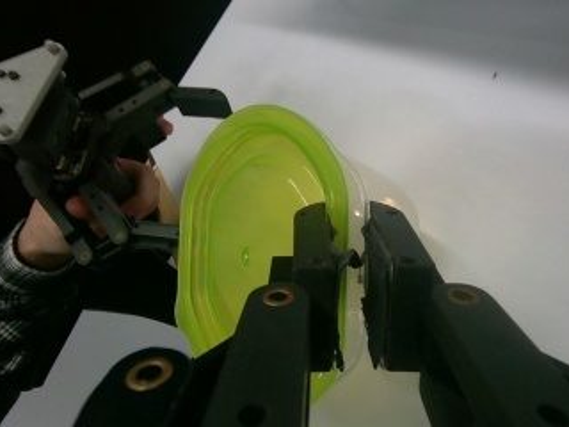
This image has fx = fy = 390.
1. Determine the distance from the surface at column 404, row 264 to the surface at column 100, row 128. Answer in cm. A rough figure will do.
approx. 24 centimeters
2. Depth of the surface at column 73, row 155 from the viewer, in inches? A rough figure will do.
approx. 10 inches
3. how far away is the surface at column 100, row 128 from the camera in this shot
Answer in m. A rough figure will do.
approx. 0.26 meters
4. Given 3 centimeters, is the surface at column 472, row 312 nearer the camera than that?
no
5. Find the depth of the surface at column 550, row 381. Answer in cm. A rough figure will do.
approx. 5 centimeters
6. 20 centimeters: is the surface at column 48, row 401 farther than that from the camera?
yes
